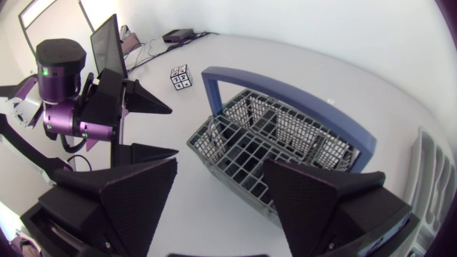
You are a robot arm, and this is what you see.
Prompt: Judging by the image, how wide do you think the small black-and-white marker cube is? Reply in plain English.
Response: Somewhere near 6.7 cm.

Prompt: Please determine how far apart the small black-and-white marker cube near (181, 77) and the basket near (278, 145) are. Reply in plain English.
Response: They're about 42.6 cm apart.

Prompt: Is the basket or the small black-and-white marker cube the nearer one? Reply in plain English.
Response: The basket is closer.

